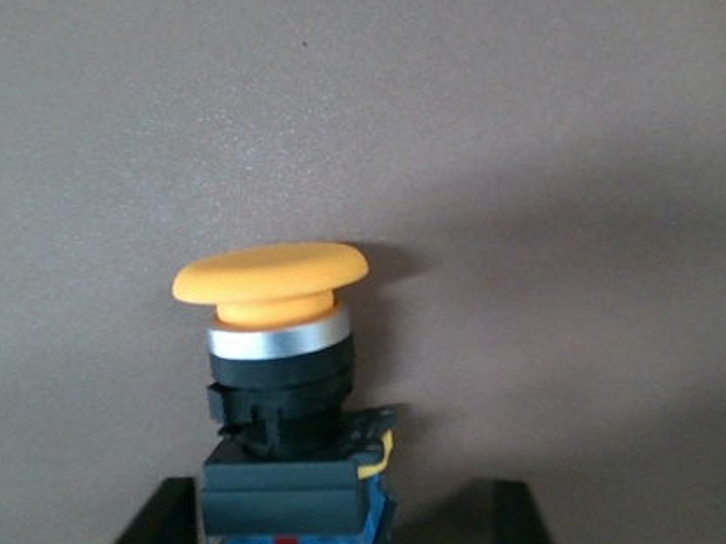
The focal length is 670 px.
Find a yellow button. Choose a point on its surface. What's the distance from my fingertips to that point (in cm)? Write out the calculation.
Where the fingertips would meet: at (351, 508), depth ≈ 16.4 cm
Yellow button: at (280, 285), depth ≈ 12.1 cm
Forward = object depth − fingertip depth = 12.1 − 16.4 = -4.3 cm
Right of the fingertips ≈ -1.0 cm
Down from the fingertips ≈ -5.6 cm
Total distance = √(forward² + right² + down²) = √((-4.3)² + (-1.0)² + (-5.6)²) = 7.1 cm
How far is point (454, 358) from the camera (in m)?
0.154
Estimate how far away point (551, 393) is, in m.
0.152
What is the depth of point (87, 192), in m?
0.162
